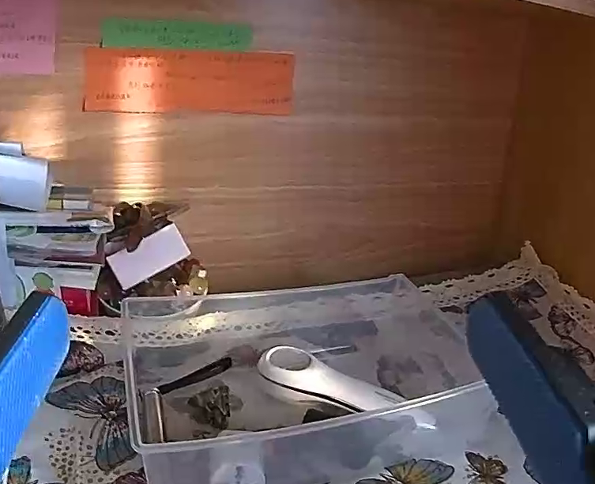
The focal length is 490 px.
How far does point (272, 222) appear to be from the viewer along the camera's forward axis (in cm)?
53.1

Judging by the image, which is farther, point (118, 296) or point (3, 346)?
point (118, 296)

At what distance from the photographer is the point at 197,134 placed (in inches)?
18.19

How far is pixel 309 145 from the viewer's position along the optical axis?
508 mm

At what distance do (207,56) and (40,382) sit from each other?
15.71 inches

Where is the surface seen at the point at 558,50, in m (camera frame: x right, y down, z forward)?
(0.319, -0.215, 0.490)

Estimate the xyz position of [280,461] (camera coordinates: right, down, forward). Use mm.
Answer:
(-9, 139, 284)

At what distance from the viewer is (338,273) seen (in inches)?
23.23

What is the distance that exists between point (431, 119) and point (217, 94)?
254 mm

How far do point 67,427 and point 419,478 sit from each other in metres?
0.259

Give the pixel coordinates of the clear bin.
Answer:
(307, 429)

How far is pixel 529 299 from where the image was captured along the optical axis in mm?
546

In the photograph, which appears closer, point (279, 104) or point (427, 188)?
point (279, 104)

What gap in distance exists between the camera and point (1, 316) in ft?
1.001

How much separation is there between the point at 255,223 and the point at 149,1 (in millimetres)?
256

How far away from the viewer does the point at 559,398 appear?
74mm

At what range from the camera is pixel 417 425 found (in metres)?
0.315
